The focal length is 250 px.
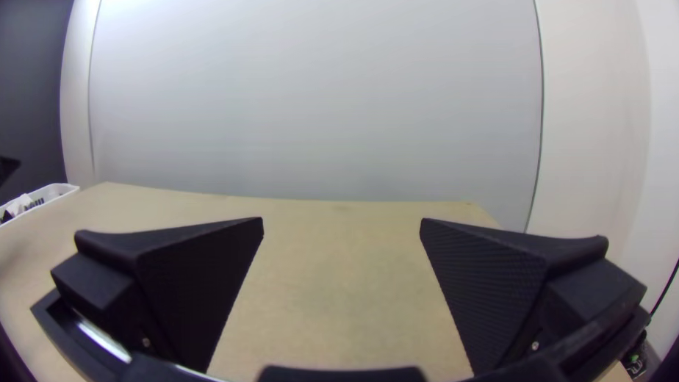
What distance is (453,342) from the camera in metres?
0.197

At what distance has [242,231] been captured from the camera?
3.53 inches

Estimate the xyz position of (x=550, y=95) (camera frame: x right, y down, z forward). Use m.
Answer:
(0.654, -0.271, 0.534)

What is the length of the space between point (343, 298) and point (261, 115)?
541mm

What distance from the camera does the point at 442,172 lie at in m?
0.650

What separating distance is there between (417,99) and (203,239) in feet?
2.069

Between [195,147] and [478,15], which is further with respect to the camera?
[195,147]

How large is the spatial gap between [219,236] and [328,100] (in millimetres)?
596

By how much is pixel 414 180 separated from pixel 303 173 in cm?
30.3

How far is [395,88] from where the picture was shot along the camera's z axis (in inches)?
23.28

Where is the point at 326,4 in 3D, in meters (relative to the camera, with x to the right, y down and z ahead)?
(-0.036, -0.483, 0.528)

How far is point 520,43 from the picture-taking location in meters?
0.500

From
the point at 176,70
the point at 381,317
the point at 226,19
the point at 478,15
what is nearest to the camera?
the point at 381,317

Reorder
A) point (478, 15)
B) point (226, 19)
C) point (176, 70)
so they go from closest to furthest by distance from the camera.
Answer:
point (478, 15) → point (226, 19) → point (176, 70)

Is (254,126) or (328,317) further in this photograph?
(254,126)

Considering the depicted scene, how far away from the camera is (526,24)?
0.473 metres

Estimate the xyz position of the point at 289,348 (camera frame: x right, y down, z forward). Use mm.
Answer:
(-47, 152, 203)

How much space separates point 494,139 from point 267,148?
64.0 centimetres

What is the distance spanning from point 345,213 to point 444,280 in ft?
1.382

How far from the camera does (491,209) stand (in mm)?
674

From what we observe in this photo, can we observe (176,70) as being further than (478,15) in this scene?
Yes

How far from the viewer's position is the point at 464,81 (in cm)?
56.5

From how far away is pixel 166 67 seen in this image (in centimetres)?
61.5
